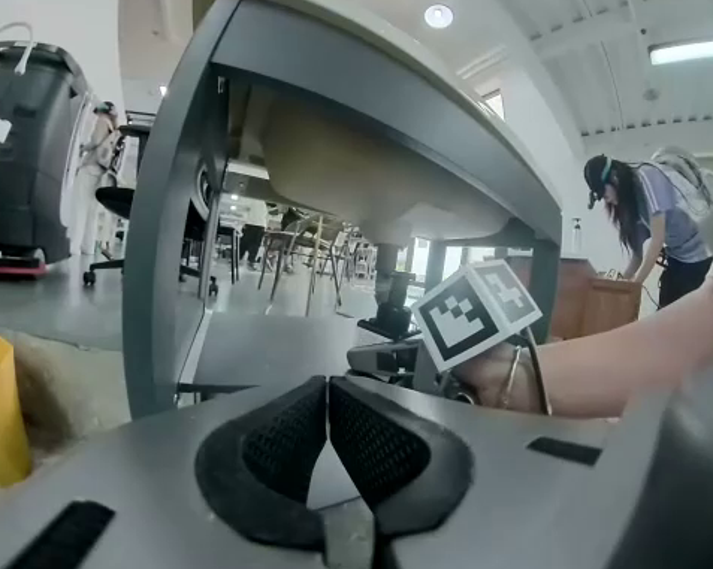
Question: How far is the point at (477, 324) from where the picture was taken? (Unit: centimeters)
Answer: Depth: 16.3 cm.

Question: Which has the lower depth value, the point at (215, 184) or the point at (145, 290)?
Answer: Looks like the point at (145, 290).

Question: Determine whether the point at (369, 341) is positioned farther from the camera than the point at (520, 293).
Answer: yes

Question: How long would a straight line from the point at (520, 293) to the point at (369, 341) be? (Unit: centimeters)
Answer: Looks like 17.6 cm.

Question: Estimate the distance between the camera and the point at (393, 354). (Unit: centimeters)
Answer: It's 22.8 cm away.

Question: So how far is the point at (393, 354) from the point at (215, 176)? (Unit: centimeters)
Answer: 35.9 cm

